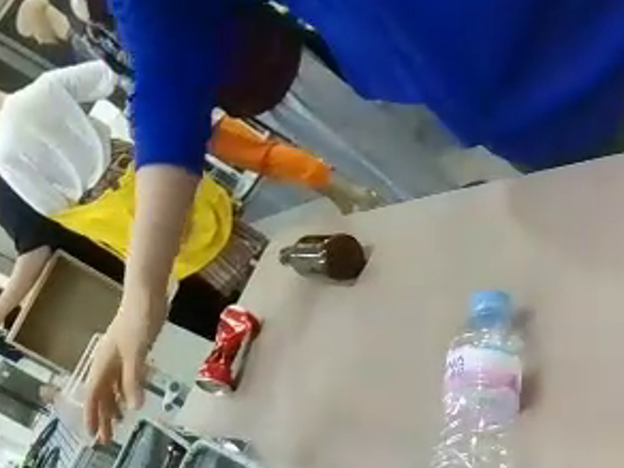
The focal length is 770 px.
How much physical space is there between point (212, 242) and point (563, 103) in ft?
6.855

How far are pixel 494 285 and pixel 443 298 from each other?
71 mm

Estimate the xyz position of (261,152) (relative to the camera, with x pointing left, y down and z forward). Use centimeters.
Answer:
(19.7, -32.8, 309.6)

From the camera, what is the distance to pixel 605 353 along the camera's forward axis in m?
0.479

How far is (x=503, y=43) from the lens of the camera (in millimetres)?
613

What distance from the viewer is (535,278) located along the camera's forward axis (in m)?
0.590

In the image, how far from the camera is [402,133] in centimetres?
243.0

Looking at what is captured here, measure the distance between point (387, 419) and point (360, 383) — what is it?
0.083 meters

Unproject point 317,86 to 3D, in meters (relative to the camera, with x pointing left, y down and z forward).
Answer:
(-0.021, -0.440, 2.283)

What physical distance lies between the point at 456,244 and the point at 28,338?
2.042 metres

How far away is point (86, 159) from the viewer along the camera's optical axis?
2.433 metres

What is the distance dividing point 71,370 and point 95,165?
0.691 meters

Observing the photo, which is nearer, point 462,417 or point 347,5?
point 462,417

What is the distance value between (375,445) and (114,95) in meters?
2.130

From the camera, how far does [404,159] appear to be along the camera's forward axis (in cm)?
243.4

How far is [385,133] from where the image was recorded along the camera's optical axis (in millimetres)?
2401

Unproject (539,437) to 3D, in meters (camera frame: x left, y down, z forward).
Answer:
(-0.154, 0.131, 0.489)

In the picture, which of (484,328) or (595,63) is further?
(595,63)

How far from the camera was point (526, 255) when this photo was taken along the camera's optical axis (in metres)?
0.619

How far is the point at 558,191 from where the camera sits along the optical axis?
62.8 cm
